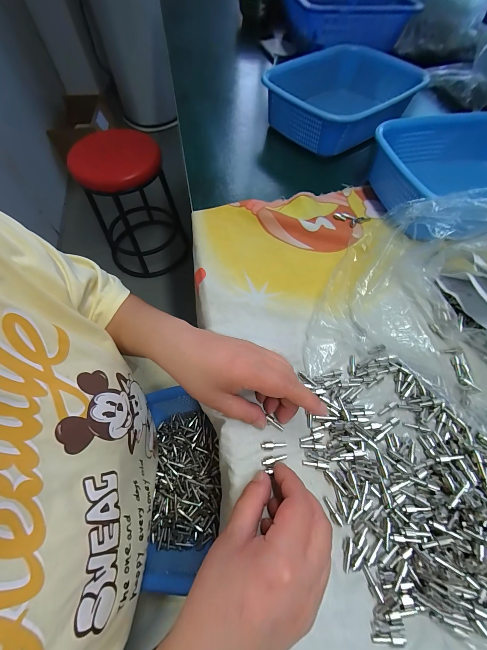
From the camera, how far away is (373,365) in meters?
0.282

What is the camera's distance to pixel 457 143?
427mm

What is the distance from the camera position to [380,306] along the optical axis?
12.34 inches

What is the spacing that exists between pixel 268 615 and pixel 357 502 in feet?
0.366

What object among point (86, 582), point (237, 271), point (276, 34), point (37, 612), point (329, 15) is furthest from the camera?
point (276, 34)

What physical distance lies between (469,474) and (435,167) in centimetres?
50.4

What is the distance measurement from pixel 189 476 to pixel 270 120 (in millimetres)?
622

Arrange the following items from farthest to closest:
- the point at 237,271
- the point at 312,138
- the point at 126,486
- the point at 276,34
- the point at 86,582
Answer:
the point at 276,34 → the point at 312,138 → the point at 237,271 → the point at 126,486 → the point at 86,582

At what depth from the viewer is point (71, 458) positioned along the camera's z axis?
192 mm

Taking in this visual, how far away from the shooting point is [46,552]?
0.524 feet

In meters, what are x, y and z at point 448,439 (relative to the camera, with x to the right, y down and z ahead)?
(0.193, 0.108, 0.247)

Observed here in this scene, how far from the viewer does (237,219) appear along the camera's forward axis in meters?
0.386

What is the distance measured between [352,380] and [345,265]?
146 millimetres

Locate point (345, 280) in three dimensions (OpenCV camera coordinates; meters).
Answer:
(0.126, -0.054, 0.324)

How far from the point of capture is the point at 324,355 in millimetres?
283

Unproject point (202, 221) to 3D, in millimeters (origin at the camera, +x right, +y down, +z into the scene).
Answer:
(-61, -154, 388)

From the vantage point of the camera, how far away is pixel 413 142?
0.421 metres

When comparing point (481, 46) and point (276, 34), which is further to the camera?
point (276, 34)

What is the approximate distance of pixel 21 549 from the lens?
152mm

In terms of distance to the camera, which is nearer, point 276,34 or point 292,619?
point 292,619

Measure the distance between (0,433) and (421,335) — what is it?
376 millimetres

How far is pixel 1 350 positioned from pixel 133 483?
6.00 inches

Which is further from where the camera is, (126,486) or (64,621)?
(126,486)
